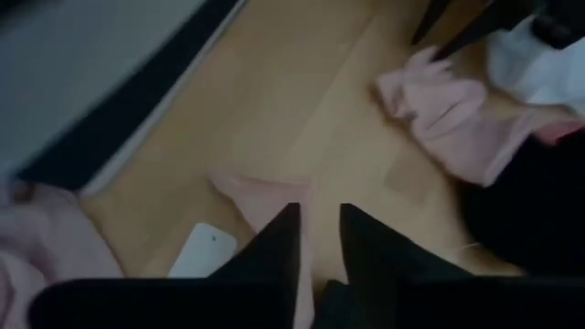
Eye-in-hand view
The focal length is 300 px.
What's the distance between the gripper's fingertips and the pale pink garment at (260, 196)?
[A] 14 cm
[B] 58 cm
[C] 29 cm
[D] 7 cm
A
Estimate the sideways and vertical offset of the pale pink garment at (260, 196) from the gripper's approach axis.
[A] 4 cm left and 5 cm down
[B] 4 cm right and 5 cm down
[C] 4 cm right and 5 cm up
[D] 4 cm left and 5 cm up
A
